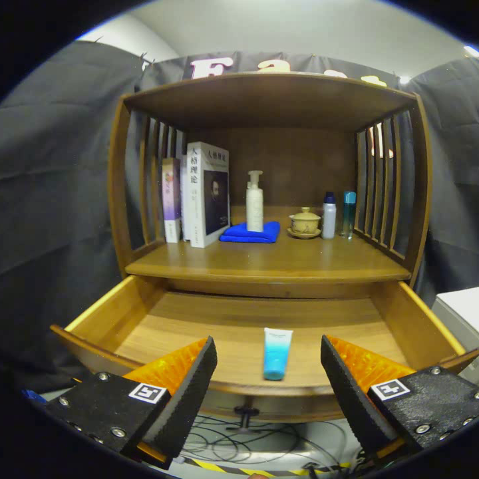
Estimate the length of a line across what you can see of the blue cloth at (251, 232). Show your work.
Physical size ≈ 13.8 cm
Edge pixels: (223, 232), (279, 232)
Size in pixels = 279 - 223 = 56 px
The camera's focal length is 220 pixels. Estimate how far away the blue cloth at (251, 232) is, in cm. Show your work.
Depth = focal length × physical size / size in pixels = 220 × 13.8 / 56 = 54.2 cm
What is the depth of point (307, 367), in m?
0.274
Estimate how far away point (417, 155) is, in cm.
27.2
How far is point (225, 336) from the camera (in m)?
0.345
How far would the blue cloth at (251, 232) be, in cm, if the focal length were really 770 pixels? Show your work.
Depth = focal length × physical size / size in pixels = 770 × 13.8 / 56 = 189.8 cm
